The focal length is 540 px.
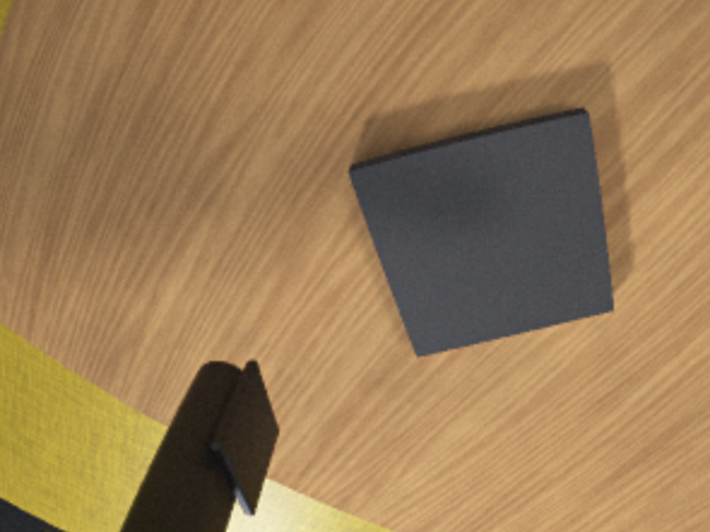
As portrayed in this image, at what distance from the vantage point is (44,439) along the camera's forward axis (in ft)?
0.863

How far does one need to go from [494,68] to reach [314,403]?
0.479 ft

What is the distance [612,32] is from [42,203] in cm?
20.4

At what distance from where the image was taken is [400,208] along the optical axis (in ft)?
0.539

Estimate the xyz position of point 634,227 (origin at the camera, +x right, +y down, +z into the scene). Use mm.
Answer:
(93, -14, 165)

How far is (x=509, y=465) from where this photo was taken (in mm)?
229

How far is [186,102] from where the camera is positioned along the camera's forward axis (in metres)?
0.162

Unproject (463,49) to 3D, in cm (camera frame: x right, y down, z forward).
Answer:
(2.9, -6.2, 14.5)

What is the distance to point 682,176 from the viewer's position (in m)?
0.153

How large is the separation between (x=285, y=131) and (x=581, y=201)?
0.307ft

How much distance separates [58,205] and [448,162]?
0.470ft

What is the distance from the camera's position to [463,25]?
0.141 metres

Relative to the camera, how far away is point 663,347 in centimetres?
18.8

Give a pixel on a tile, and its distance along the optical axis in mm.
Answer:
(489,232), 165 mm

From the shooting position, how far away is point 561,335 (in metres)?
0.190
